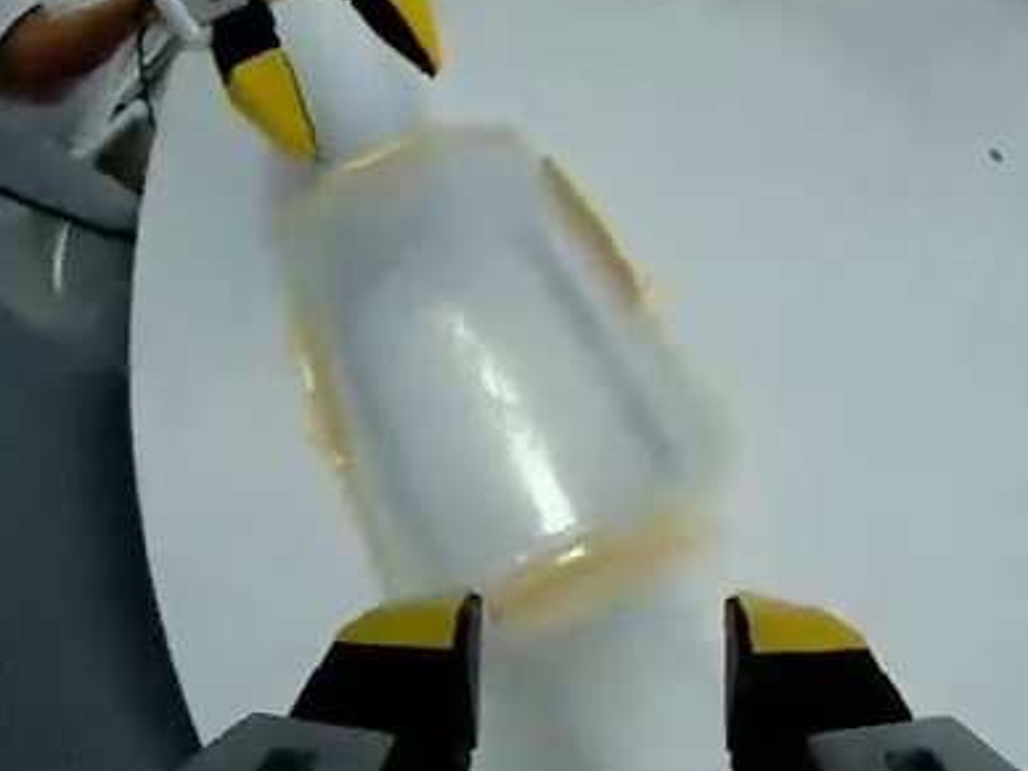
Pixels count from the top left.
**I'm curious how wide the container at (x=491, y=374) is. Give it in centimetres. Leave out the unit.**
15.7

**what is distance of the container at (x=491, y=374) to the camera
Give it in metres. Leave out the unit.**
0.239

